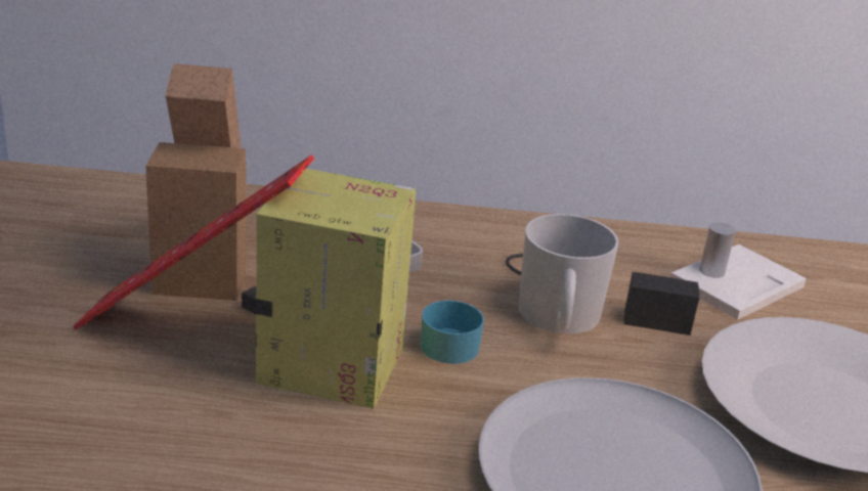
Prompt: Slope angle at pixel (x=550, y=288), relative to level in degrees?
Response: 87 deg

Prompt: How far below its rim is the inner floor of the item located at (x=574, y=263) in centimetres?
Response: 7.5 cm

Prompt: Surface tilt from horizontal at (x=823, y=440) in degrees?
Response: 0 deg

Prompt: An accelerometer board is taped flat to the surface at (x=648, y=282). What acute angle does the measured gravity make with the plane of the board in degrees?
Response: 89 deg

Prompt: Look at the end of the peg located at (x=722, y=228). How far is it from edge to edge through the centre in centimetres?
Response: 2.6 cm

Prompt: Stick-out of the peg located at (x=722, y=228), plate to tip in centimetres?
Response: 4.9 cm

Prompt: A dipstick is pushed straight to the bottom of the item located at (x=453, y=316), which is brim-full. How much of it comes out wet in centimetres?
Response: 2.9 cm

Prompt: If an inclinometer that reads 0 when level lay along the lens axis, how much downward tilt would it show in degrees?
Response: 29 deg

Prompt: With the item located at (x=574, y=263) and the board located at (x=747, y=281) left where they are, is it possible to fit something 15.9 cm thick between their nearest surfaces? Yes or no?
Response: no

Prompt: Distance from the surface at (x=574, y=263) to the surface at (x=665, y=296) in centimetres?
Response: 10.1 cm

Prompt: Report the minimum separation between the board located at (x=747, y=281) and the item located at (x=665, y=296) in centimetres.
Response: 4.1 cm

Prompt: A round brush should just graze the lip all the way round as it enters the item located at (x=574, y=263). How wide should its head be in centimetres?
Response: 8.0 cm

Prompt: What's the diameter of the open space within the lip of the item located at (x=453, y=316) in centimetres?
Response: 5.1 cm

